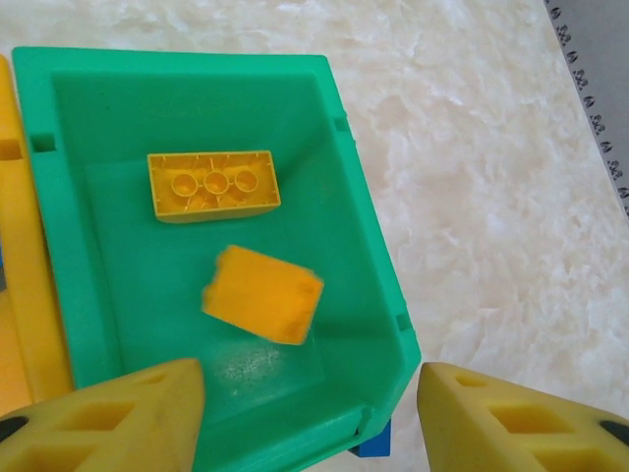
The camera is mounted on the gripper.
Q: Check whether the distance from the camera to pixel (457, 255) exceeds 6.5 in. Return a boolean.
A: True
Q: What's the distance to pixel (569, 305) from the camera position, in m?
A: Approximately 0.33 m
